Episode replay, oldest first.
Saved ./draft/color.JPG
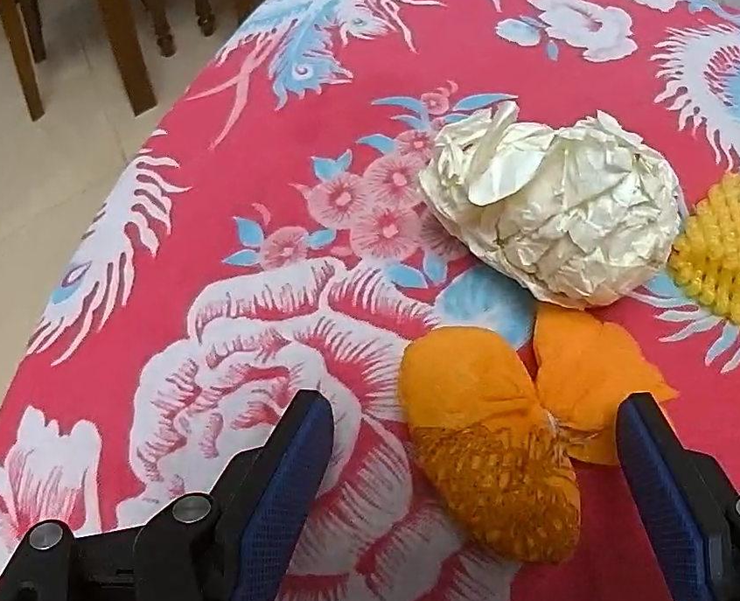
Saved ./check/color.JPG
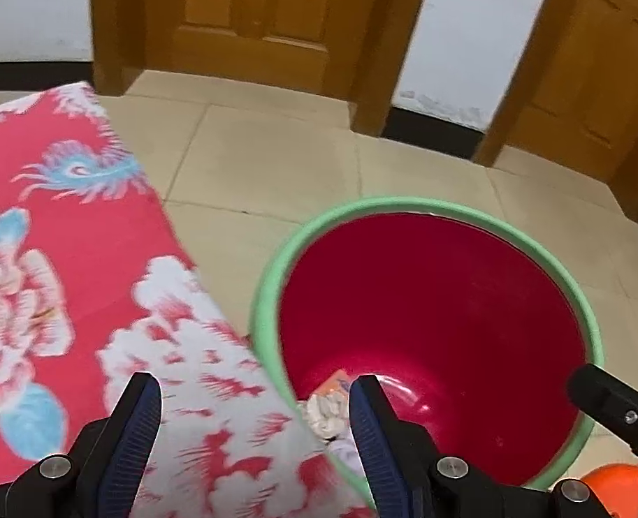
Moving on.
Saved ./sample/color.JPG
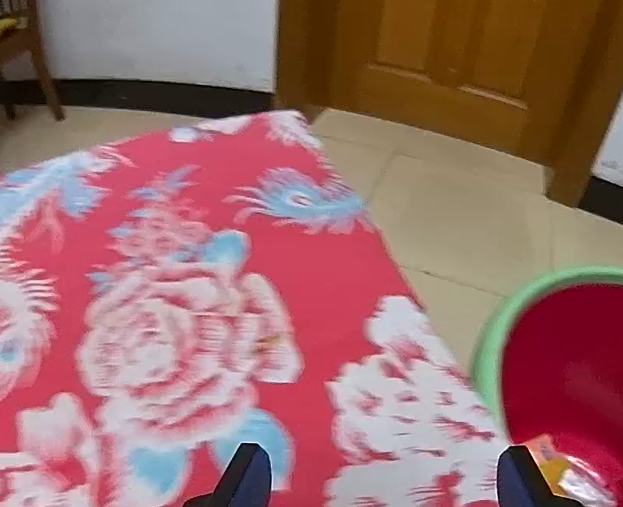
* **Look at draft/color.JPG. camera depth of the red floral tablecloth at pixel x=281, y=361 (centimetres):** 14.6
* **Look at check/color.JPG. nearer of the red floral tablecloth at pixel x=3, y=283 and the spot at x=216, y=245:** red floral tablecloth at pixel x=3, y=283
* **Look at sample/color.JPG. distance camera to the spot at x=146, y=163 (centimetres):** 35.6
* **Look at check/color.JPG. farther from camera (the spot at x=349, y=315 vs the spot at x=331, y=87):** spot at x=331, y=87
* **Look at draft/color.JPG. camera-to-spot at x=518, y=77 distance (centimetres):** 21.2
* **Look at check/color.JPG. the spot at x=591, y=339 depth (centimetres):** 26.2
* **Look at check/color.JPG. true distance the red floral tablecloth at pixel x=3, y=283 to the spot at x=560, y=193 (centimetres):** 175.1
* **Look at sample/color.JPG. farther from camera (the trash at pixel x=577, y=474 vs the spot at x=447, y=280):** spot at x=447, y=280
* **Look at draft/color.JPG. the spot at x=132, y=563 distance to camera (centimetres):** 7.4
